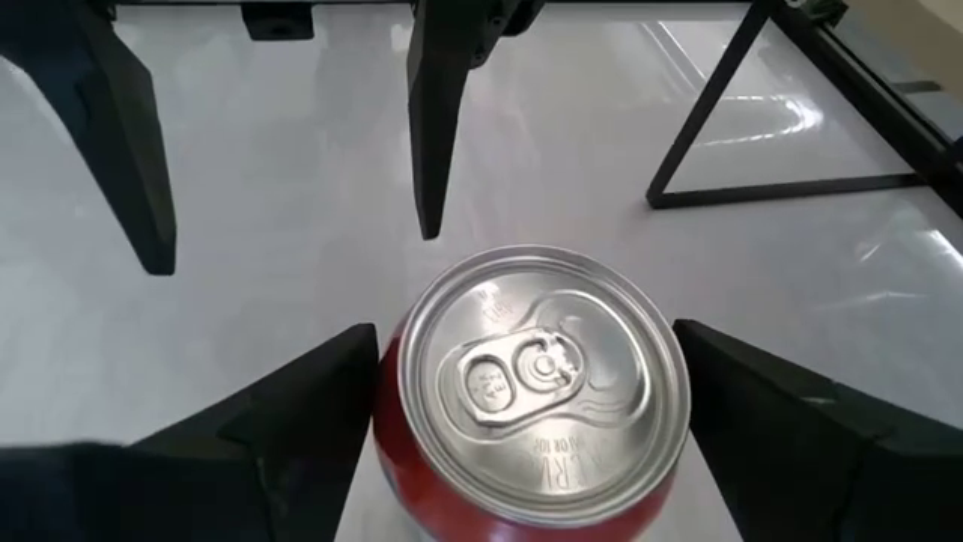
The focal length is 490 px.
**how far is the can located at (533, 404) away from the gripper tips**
32 millimeters from the fingertips.

